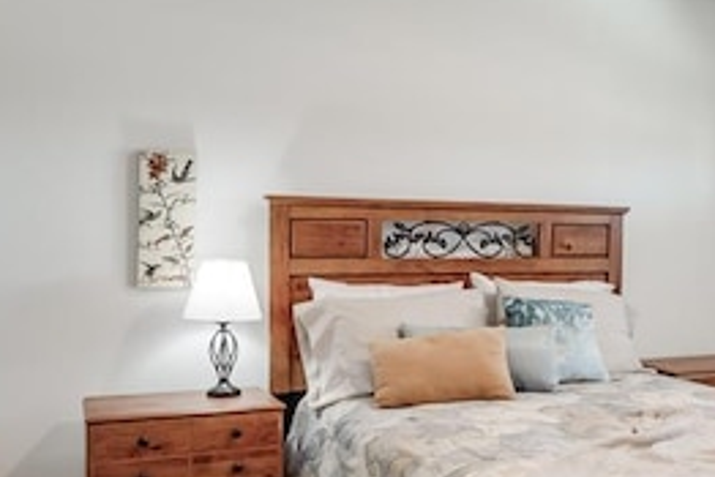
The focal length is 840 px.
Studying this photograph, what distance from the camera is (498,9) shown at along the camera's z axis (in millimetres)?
4088

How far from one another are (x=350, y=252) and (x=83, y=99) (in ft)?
3.96

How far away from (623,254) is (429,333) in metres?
1.57

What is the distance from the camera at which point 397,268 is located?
3802 millimetres

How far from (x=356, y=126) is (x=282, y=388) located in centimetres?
119

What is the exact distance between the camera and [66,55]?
11.5 feet

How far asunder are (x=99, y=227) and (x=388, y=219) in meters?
1.18

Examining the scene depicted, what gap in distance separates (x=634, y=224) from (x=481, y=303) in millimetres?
1303

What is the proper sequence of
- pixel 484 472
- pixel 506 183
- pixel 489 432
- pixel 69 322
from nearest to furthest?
pixel 484 472 < pixel 489 432 < pixel 69 322 < pixel 506 183

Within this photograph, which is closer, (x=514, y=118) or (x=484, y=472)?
(x=484, y=472)

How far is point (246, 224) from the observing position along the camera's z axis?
3.68 meters

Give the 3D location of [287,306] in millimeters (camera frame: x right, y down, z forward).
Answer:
(-271, 289, 3657)

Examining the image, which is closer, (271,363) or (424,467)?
(424,467)

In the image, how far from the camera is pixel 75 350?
11.5 feet

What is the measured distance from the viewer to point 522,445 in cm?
235

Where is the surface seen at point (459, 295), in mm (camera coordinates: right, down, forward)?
(443, 241, 3528)

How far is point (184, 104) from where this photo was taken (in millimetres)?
3631

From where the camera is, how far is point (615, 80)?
431 cm

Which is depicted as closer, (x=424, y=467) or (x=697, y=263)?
(x=424, y=467)

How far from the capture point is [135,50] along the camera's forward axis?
3.59m

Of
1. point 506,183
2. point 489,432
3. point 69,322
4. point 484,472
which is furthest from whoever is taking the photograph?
point 506,183

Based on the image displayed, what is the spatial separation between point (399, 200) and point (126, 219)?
3.72ft

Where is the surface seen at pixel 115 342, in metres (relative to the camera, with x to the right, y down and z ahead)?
(-0.92, 0.41, 3.53)
